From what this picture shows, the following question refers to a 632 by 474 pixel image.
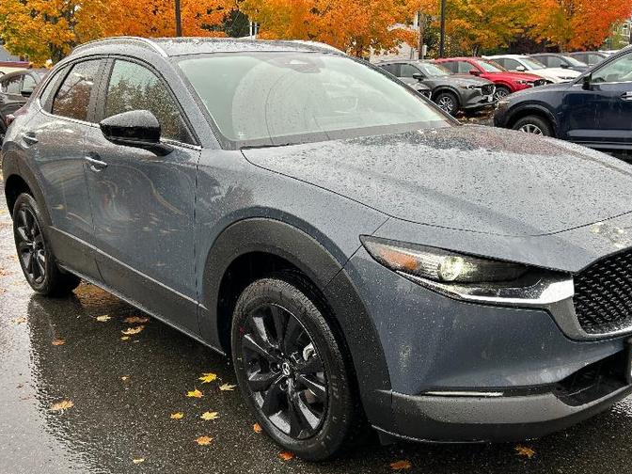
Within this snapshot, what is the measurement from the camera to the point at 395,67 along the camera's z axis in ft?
75.9

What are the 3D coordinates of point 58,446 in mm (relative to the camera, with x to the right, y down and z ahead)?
(-1212, 988, 3367)

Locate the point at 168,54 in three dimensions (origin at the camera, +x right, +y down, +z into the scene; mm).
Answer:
(-782, -972, 3863)

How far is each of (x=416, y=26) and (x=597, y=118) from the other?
43992mm

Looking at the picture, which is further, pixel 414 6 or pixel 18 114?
pixel 414 6

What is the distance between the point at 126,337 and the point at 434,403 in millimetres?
2758

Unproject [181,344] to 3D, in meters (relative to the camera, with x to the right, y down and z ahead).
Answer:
(-0.85, 0.68, 4.50)

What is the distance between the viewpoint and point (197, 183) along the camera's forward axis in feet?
11.0

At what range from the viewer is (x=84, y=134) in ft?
14.3

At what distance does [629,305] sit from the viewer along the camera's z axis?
8.80 feet

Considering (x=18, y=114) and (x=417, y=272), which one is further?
(x=18, y=114)

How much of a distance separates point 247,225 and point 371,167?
22.5 inches

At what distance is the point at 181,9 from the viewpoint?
2498 cm

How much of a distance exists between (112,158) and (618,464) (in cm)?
300

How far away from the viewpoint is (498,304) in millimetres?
2388

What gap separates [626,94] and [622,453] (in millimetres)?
7689

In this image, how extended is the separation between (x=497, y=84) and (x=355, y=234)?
20745 mm

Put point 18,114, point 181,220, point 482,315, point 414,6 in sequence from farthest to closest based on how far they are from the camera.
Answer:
point 414,6 > point 18,114 > point 181,220 > point 482,315

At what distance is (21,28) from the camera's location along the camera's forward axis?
74.9ft

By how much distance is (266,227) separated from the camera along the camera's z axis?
2.93 meters

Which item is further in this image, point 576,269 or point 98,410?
point 98,410

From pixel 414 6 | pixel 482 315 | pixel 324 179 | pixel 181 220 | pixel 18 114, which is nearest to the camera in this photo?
pixel 482 315

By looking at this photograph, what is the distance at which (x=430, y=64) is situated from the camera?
22721 mm
